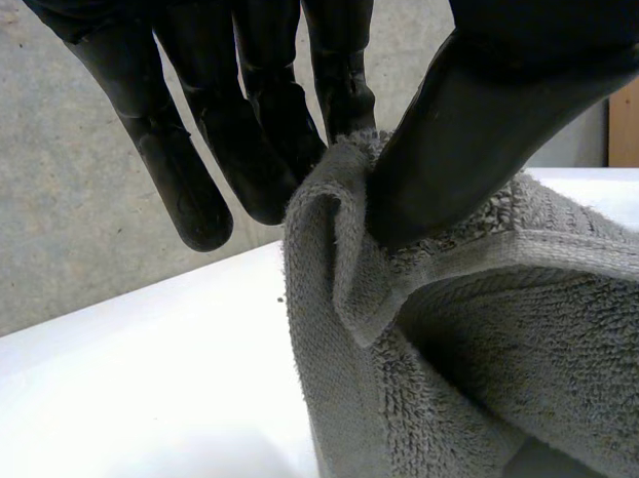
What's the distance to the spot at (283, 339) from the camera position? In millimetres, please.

422 mm

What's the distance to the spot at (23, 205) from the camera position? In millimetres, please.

566 mm

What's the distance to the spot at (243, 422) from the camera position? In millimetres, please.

303 mm

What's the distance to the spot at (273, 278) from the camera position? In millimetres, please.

587 mm

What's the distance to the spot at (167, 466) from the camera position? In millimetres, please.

275 mm

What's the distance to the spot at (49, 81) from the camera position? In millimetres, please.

560 mm

